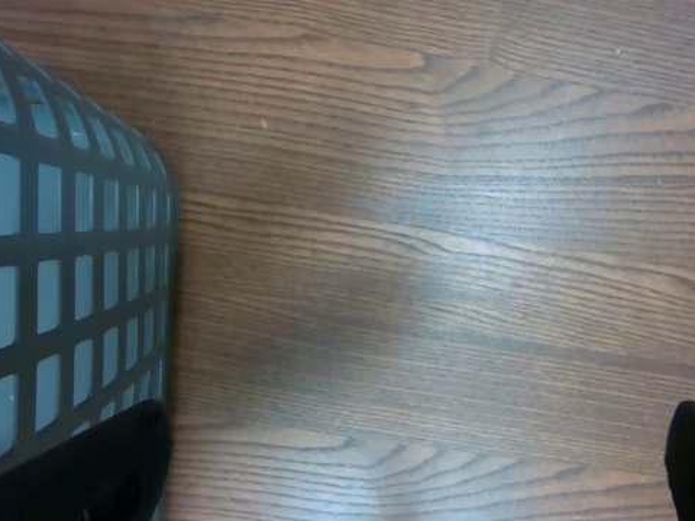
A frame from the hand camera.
finger alignment to the grey plastic basket at x=64, y=193 (millimetres; use signs: + is left and up) = [+132, +17]
the grey plastic basket at x=64, y=193 depth along approach from fingertips (millimetres) = 100
